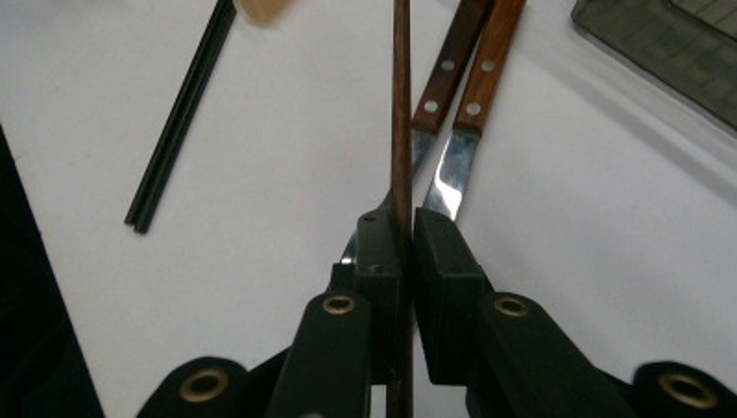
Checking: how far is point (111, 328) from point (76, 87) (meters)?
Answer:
around 0.145 m
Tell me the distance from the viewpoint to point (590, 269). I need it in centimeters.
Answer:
around 15.1 cm
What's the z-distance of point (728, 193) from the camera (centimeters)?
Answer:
around 16.1 cm
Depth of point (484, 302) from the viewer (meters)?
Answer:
around 0.070 m
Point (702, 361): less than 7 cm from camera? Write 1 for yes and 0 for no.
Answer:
0
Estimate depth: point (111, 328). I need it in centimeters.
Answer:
around 15.2 cm
